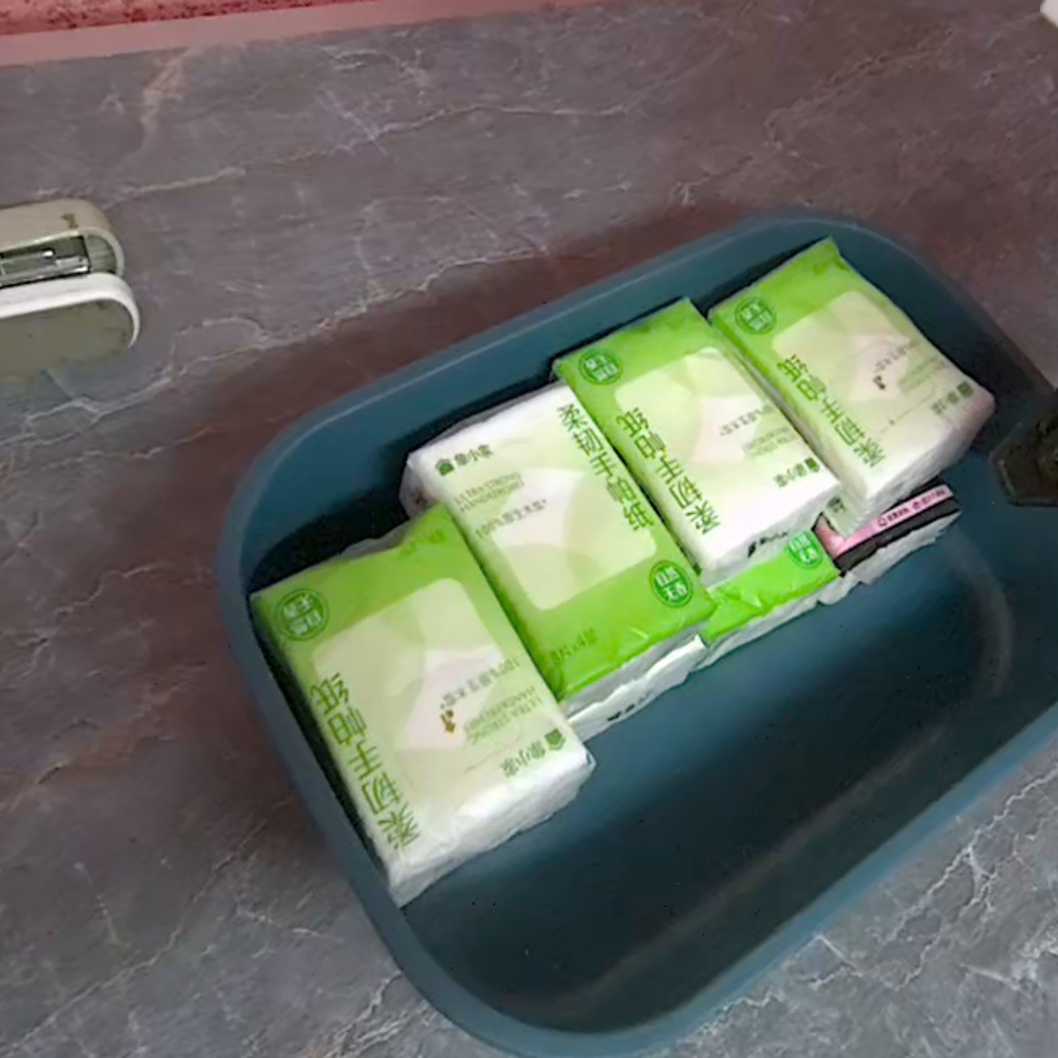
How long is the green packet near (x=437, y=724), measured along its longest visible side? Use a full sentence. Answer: End to end, the green packet near (x=437, y=724) spans about 7.3 centimeters.
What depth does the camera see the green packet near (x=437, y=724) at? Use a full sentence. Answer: In camera coordinates, the green packet near (x=437, y=724) has a depth of 25.1 centimeters.
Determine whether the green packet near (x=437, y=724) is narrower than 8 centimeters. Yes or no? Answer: Yes.
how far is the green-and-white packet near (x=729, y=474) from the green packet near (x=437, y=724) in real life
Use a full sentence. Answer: The distance separating the green packet near (x=437, y=724) and the green-and-white packet near (x=729, y=474) is roughly 10.7 centimeters.
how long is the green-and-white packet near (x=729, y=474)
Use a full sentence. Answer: Based on the photo, the length of the green-and-white packet near (x=729, y=474) is estimated at 7.4 centimeters.
